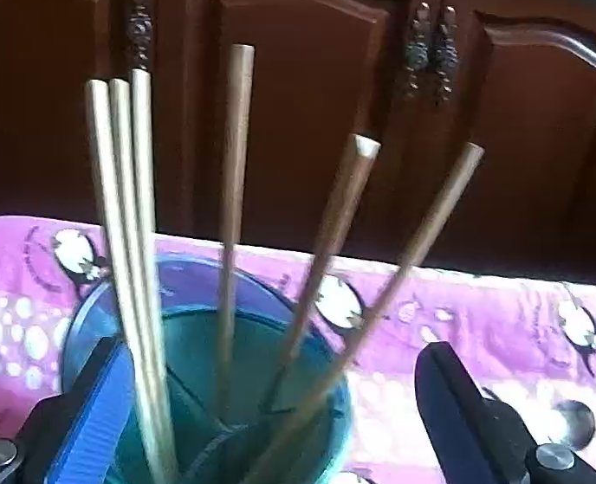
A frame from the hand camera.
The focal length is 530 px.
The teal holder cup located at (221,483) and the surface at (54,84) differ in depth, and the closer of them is the teal holder cup located at (221,483).
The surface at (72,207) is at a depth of 88.3 cm.
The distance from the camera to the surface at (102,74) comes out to 73.2 cm.
